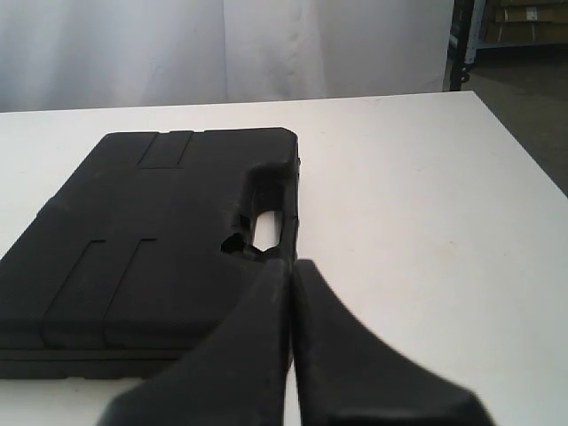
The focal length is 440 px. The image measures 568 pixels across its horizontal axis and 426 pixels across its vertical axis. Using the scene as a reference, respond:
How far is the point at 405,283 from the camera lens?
1.198ft

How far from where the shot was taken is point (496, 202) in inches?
17.72

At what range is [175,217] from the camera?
354 mm

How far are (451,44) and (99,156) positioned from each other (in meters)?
0.748

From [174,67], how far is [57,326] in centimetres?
60.6

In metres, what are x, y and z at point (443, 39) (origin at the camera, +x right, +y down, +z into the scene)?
(0.290, -0.282, 0.798)

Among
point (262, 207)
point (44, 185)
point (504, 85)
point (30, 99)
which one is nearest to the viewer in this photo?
point (262, 207)

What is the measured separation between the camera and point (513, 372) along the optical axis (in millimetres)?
295

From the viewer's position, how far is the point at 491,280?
1.195 feet

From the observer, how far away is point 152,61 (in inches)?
30.95

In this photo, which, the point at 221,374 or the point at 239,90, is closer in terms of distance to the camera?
the point at 221,374

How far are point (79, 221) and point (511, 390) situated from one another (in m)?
0.336

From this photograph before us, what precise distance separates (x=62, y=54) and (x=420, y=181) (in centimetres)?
66.4

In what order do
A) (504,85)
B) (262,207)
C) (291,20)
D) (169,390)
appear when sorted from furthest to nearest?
(504,85), (291,20), (262,207), (169,390)

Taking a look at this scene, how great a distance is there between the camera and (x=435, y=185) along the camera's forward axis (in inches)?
18.92

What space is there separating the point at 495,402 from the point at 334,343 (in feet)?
0.860

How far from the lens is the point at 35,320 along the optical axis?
0.274 meters

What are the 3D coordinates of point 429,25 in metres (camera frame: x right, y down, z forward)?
(0.261, -0.301, 0.782)

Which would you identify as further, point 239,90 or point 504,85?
point 504,85

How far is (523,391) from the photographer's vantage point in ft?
0.932

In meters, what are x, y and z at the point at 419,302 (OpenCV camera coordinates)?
(0.108, 0.085, 0.349)

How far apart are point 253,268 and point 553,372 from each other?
0.212 meters

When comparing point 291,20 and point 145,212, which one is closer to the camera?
point 145,212
